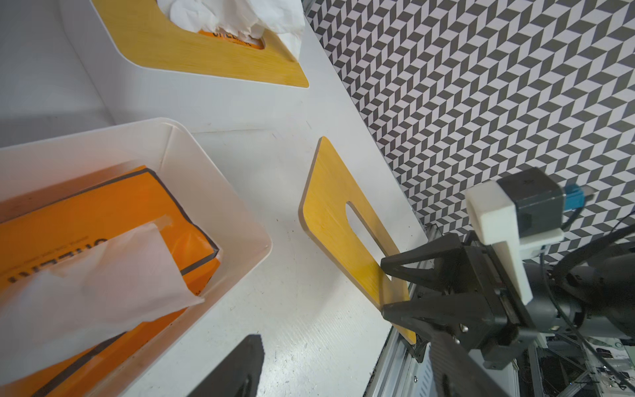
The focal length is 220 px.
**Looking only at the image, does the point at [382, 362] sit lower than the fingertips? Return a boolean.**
true

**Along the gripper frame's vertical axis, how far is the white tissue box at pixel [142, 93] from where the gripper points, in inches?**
up by 3.5

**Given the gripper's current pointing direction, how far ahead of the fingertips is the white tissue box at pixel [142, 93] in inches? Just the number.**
6.1

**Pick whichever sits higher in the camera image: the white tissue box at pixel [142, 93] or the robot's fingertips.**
the white tissue box at pixel [142, 93]

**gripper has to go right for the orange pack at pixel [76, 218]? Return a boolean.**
false

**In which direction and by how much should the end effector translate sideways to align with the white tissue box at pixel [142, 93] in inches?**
left by 6.7

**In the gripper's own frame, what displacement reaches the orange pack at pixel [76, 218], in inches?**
left by 6.4, then up by 0.9, then forward by 2.3

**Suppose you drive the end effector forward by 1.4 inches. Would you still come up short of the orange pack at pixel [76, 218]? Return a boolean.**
true

